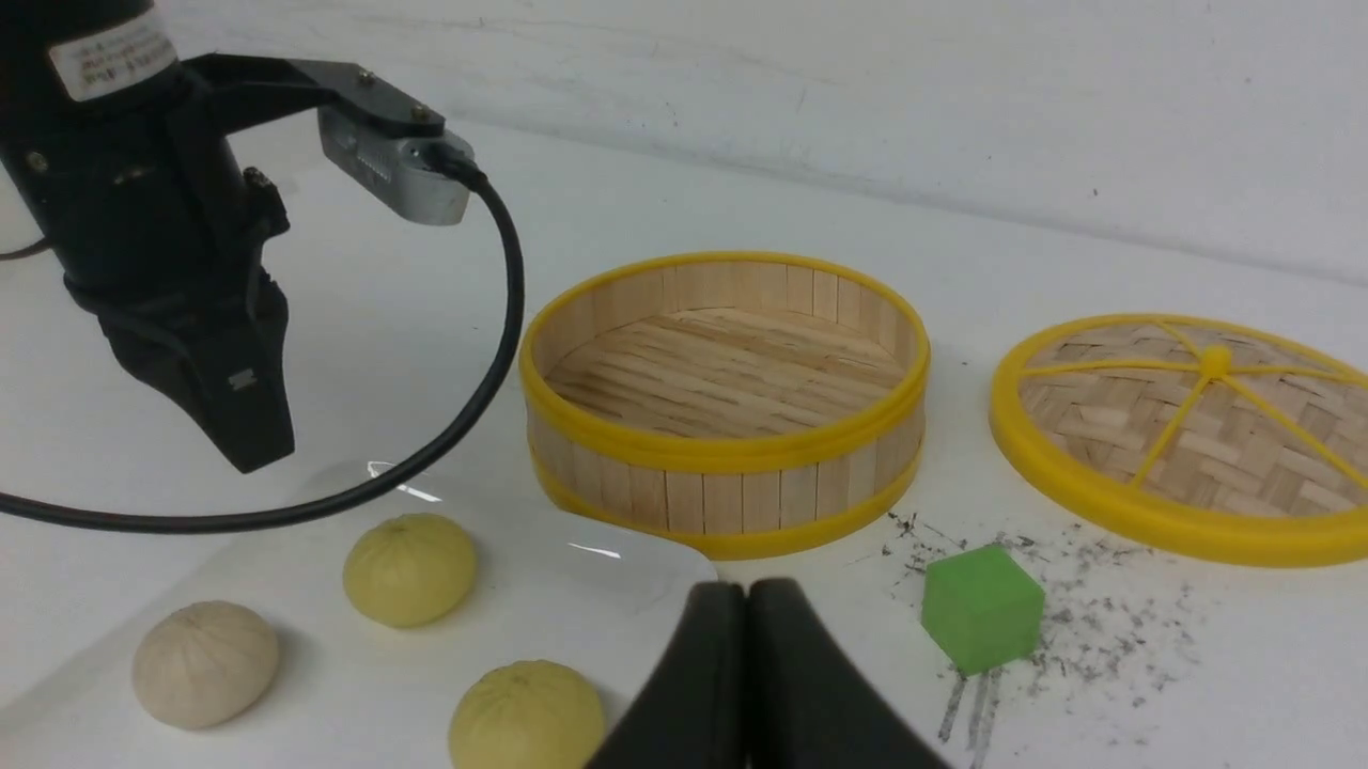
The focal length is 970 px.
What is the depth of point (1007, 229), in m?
0.820
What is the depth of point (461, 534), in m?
0.432
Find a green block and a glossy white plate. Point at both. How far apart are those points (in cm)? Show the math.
Green block: pixel (985, 599), depth ≈ 39.3 cm
Glossy white plate: pixel (581, 591), depth ≈ 44.5 cm
Difference across the image ≈ 17.0 cm
Depth difference = 44.5 − 39.3 = 5.2 cm
Straight-line distance = √(difference across the image² + depth difference²) = √(17.0² + 5.2²) = 17.8 cm
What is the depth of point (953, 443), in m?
0.549
